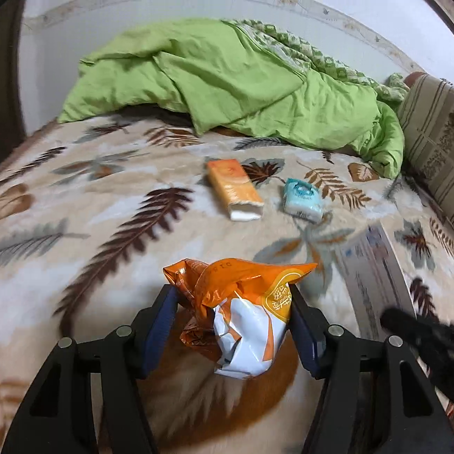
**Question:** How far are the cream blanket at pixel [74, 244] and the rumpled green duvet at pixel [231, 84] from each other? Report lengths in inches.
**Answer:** 16.9 inches

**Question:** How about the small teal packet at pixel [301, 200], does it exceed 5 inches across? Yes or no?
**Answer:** No

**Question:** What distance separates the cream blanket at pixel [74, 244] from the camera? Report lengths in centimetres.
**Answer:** 18.5 centimetres

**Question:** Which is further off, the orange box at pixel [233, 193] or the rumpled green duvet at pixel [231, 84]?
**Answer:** The rumpled green duvet

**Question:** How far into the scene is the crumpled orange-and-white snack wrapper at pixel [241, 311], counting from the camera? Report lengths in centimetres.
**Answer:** 8.4 centimetres

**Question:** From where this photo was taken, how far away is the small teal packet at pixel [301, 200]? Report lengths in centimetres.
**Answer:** 27.6 centimetres

